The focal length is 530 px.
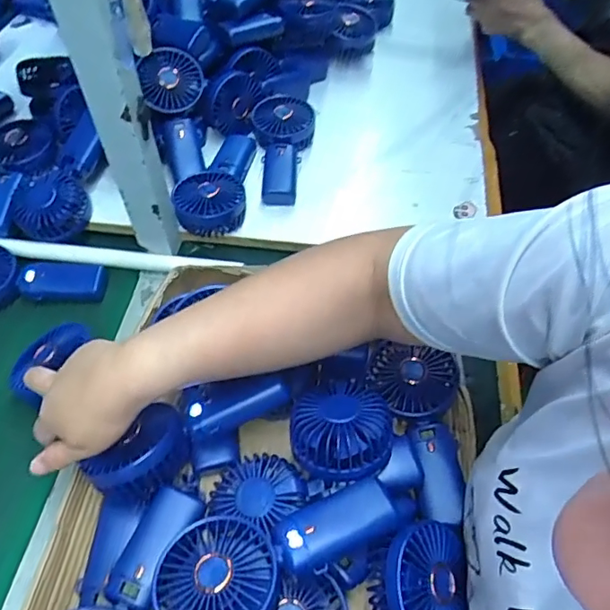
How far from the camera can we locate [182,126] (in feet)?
2.227

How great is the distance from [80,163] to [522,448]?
586mm

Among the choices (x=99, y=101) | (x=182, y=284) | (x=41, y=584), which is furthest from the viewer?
(x=182, y=284)

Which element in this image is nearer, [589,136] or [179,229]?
[179,229]

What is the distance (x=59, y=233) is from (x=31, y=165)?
115 mm

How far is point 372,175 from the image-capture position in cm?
102.0

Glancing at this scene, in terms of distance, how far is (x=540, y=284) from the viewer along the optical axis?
0.290m

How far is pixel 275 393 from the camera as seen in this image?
0.461 metres

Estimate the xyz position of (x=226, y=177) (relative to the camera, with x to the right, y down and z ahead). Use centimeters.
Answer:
(-9.7, -15.8, 65.7)

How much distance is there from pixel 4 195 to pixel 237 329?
0.421 metres

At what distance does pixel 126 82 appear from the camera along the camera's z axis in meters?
0.451

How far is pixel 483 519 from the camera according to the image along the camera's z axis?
0.323 metres

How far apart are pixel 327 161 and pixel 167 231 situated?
1.385 ft

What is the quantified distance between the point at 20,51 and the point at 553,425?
0.925 meters

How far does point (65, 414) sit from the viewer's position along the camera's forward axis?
0.391m

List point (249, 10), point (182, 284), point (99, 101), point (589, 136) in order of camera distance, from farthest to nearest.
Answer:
point (589, 136) → point (249, 10) → point (182, 284) → point (99, 101)

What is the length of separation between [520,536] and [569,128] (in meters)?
0.824

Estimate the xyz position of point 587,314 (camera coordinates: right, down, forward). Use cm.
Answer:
(14.3, 0.5, 26.9)

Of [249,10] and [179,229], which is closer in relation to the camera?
[179,229]

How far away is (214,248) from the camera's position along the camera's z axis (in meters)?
0.670

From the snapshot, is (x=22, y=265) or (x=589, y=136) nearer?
(x=22, y=265)

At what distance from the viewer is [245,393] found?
0.462 meters

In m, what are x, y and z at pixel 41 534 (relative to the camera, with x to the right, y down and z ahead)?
(-0.231, 0.201, 0.467)
